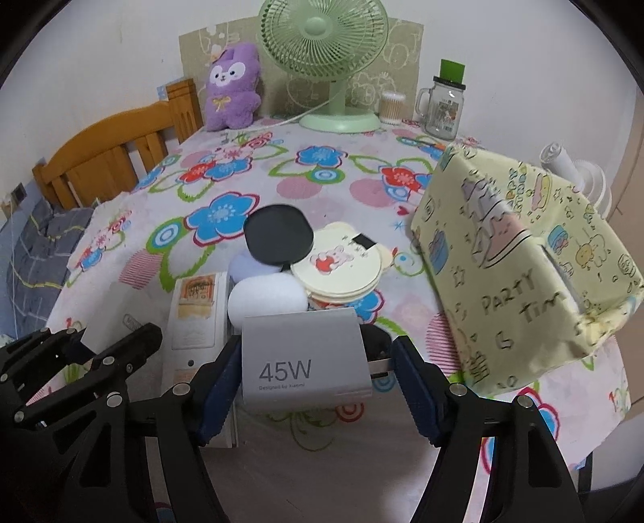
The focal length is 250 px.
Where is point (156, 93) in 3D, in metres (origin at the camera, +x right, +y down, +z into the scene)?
(-0.454, -0.505, 0.432)

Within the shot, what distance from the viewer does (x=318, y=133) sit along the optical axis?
41.0 cm

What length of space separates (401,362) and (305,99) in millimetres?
624

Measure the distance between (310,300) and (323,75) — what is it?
0.389 meters

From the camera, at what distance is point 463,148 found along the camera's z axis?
145 mm

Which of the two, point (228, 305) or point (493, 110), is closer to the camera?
point (228, 305)

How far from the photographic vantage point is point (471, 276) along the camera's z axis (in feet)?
0.421

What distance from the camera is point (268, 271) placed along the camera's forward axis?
18.3cm

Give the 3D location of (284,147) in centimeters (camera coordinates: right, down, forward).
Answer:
(-5.9, -21.1, 36.6)

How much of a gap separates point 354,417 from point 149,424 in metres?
0.110

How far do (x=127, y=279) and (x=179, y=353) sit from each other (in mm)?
129

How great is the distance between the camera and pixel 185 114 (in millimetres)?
466

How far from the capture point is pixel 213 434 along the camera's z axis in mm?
66

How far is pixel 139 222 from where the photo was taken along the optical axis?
25.0 cm

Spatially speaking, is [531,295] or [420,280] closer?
[531,295]

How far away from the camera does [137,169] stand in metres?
0.605

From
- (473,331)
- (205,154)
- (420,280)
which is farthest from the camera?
(205,154)

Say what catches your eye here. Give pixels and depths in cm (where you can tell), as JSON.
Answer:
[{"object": "white printed carton", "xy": [197, 314], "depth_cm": 14.8}, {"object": "black oval lid", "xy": [279, 239], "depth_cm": 19.9}, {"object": "glass jar mug", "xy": [443, 109]}, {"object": "purple plush", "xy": [232, 93], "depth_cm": 39.8}, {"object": "green fan", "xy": [326, 52]}, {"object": "white puff", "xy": [268, 298], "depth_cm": 16.1}]
